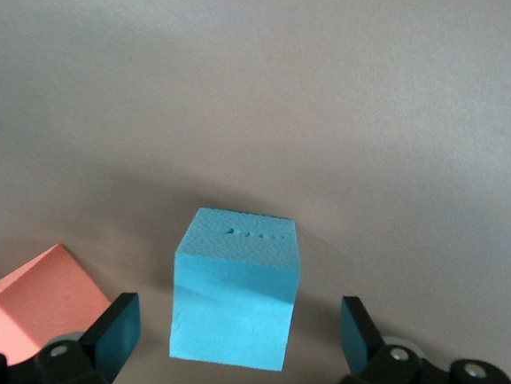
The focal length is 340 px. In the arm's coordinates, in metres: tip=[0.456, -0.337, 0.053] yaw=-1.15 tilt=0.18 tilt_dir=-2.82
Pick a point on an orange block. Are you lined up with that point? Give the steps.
Orange block: at (30, 303)
Going straight down, the gripper lands at: (240, 312)
Offset right in the picture ≈ -0.114 m
Offset up in the picture ≈ -0.005 m (measured parallel to the ground, though from here the point appears above the landing spot)
Picture right, in the arm's axes = (cos(yaw), sin(yaw)) = (cos(-1.15), sin(-1.15)) = (0.408, -0.913)
Picture up, in the arm's axes = (-sin(yaw), cos(yaw)) = (0.913, 0.408)
Move = offset right * picture right + offset up * picture up = -0.114 * (0.408, -0.913) + (-0.005) * (0.913, 0.408) = (-0.051, 0.102) m
Goal = tip + move = (0.456, -0.337) + (-0.051, 0.102) = (0.405, -0.235) m
Distance to move = sqrt((-0.051)^2 + 0.102^2) = 0.114 m
Lined up (within 0.02 m)? 0.114 >= 0.02, so no
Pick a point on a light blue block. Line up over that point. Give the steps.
Light blue block: at (235, 288)
Going straight down, the gripper lands at: (240, 312)
Offset right in the picture ≈ -0.002 m
Offset up in the picture ≈ 0.012 m
Picture right, in the arm's axes = (cos(yaw), sin(yaw)) = (cos(-1.15), sin(-1.15)) = (0.408, -0.913)
Picture up, in the arm's axes = (-sin(yaw), cos(yaw)) = (0.913, 0.408)
Move = offset right * picture right + offset up * picture up = -0.002 * (0.408, -0.913) + 0.012 * (0.913, 0.408) = (0.010, 0.007) m
Goal = tip + move = (0.456, -0.337) + (0.010, 0.007) = (0.466, -0.330) m
Distance to move = sqrt(0.010^2 + 0.007^2) = 0.012 m
Lined up before moving (within 0.02 m)? 0.012 < 0.02, so yes
